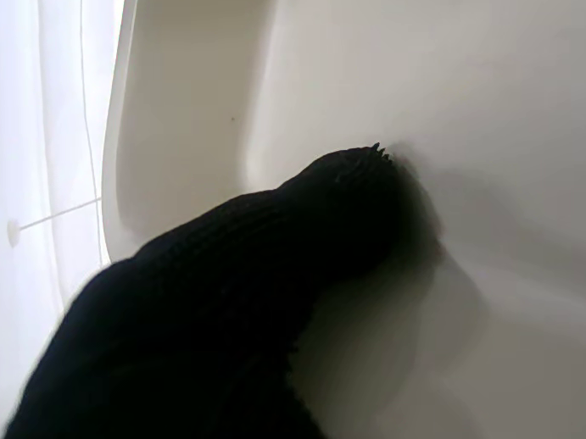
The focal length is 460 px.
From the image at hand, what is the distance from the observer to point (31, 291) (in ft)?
2.07

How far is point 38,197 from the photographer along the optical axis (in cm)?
63.4

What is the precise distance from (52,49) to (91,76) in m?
0.09

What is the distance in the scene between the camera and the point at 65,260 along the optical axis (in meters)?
0.59

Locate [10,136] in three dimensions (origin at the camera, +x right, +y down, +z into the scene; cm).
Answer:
(-38.3, -11.3, 67.9)

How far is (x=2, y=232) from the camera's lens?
683mm

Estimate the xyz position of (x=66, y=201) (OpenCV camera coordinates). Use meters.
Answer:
(-0.273, -0.022, 0.598)

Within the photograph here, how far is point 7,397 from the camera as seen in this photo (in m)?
0.66

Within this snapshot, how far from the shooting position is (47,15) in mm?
639

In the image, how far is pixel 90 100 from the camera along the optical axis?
23.02 inches

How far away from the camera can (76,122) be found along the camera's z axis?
0.60 m

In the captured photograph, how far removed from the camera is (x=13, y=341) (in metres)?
0.66

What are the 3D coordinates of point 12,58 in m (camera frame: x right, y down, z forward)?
(-0.384, -0.221, 0.685)
